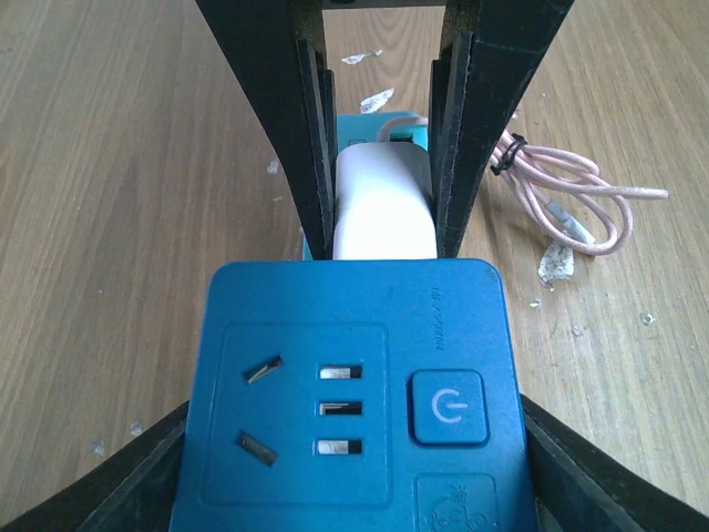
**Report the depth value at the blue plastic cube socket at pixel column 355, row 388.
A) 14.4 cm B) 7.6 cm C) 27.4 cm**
B)

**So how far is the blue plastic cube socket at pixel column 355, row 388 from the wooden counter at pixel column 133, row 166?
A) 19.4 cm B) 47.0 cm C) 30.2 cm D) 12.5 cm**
A)

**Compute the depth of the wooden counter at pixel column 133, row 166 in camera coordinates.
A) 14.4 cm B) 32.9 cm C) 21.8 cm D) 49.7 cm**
C)

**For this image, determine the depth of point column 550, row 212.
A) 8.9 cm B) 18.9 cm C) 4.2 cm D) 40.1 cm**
B)

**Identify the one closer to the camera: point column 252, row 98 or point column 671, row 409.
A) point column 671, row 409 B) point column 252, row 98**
B)

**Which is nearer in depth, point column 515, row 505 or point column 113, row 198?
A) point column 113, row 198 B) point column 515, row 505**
B)

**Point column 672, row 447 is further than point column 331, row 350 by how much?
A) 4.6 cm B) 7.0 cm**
B)

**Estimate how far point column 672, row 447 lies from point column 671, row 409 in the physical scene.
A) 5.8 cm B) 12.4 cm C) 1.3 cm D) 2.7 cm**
C)

